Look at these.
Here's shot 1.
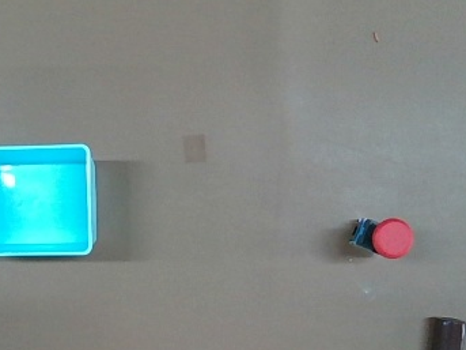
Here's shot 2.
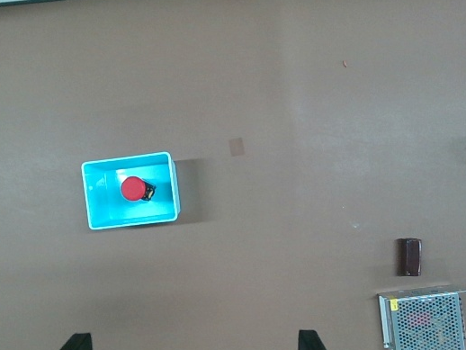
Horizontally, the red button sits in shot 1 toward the right.
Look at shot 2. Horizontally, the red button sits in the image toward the left.
